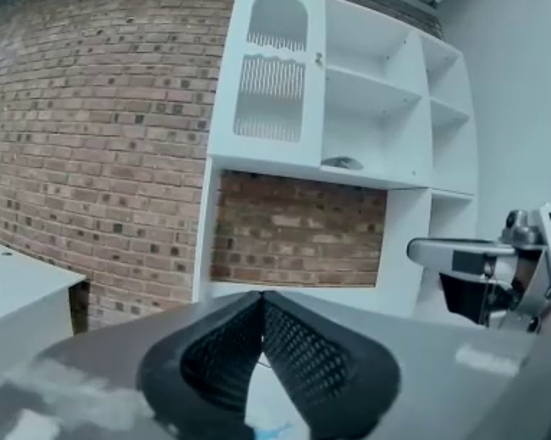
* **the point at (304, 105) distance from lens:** 21 inches.
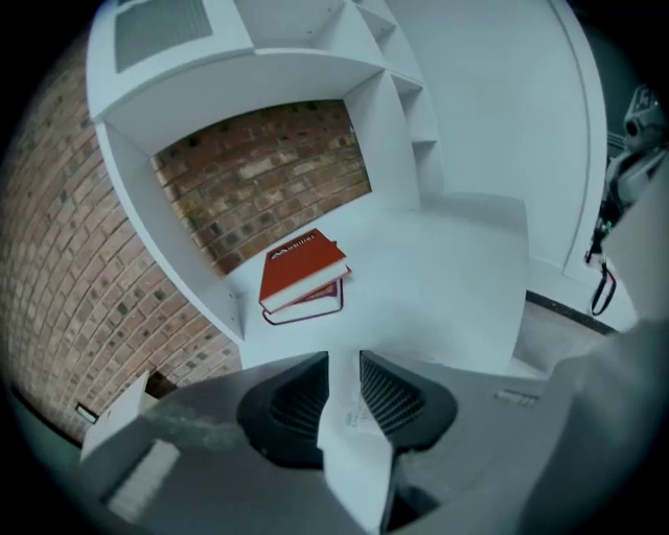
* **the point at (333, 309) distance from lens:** 11 inches.
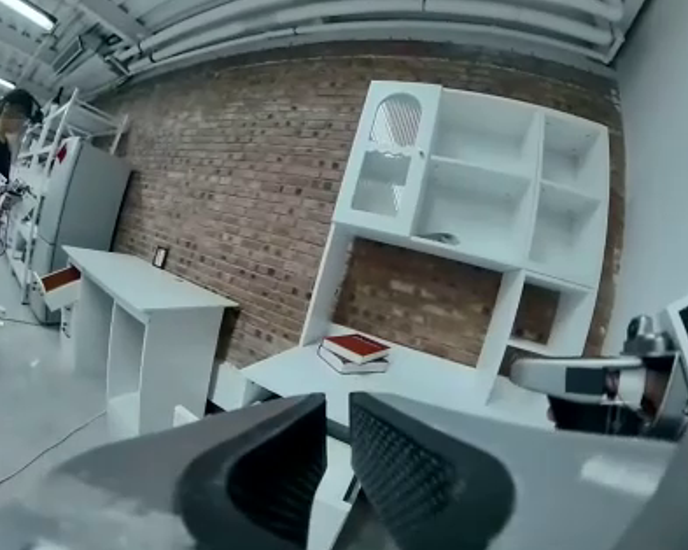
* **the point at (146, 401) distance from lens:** 37 inches.
